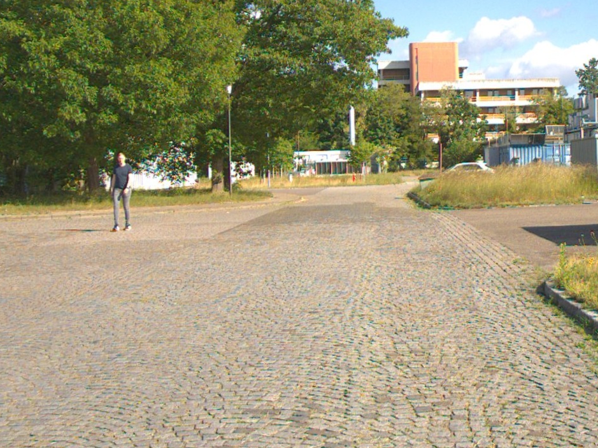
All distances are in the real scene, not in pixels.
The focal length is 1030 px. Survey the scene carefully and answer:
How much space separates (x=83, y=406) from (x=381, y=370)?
2.21 metres

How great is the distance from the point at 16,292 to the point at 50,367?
5.79 m

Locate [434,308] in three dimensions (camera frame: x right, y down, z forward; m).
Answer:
(1.47, 0.88, 11.19)

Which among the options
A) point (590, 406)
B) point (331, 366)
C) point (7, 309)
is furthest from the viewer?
point (7, 309)

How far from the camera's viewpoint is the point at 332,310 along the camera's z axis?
1104 cm

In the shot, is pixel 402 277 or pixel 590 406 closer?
pixel 590 406

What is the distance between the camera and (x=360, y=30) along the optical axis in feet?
165

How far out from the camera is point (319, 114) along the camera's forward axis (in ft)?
182

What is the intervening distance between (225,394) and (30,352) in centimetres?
289

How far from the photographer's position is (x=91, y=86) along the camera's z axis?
41.4 metres

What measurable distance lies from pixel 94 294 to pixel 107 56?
26.0 meters

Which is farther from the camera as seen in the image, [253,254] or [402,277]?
[253,254]

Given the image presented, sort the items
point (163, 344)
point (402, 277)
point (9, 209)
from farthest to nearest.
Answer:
1. point (9, 209)
2. point (402, 277)
3. point (163, 344)

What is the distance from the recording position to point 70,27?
37787mm

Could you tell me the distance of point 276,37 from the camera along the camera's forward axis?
168ft

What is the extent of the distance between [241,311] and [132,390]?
12.4 ft

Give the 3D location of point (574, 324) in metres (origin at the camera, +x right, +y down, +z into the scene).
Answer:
(2.70, 0.95, 9.95)

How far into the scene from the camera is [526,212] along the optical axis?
98.4ft

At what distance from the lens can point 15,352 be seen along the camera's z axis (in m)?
9.47

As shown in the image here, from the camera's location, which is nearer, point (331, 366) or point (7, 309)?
point (331, 366)

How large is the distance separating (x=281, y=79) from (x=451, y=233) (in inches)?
1595

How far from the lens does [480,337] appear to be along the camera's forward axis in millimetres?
9277

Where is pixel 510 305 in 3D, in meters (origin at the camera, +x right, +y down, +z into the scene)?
(2.37, 0.88, 11.42)
